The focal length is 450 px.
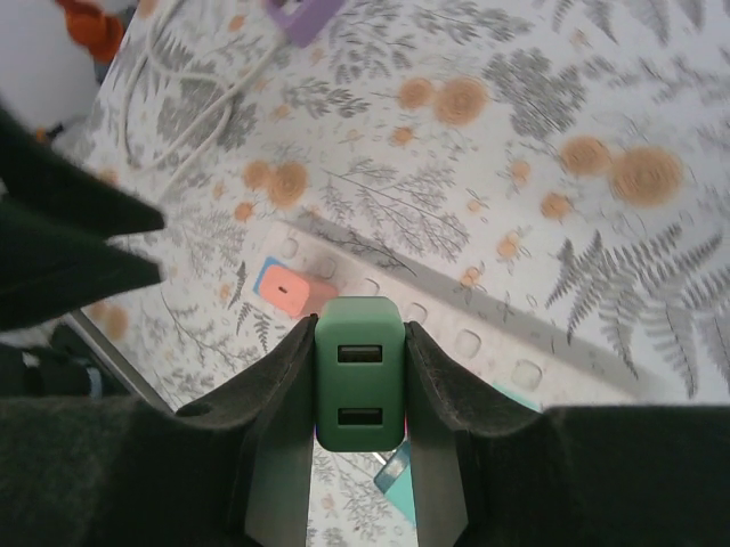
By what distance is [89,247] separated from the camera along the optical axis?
0.736ft

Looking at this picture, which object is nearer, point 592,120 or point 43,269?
point 43,269

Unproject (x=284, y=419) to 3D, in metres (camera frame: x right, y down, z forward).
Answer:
(-0.013, 0.024, 0.073)

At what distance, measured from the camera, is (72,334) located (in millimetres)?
536

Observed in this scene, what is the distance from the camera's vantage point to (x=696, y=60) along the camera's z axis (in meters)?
0.290

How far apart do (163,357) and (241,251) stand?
0.144 metres

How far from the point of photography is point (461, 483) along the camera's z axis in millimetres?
57

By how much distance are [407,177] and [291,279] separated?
13.2cm

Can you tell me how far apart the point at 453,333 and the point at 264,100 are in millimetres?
312

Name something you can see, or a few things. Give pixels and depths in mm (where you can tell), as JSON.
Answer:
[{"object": "white cable", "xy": [229, 94]}, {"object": "green plug", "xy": [359, 388], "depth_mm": 124}]

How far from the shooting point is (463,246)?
0.341m

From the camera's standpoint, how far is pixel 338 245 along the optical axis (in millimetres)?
391

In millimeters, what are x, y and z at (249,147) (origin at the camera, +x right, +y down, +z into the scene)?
(-121, -127, 457)

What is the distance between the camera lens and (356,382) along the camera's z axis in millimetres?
124

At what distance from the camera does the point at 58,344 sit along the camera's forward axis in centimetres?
53.6

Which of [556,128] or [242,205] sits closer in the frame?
[556,128]

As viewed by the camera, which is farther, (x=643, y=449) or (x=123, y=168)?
(x=123, y=168)

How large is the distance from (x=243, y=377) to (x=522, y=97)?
1.060 ft
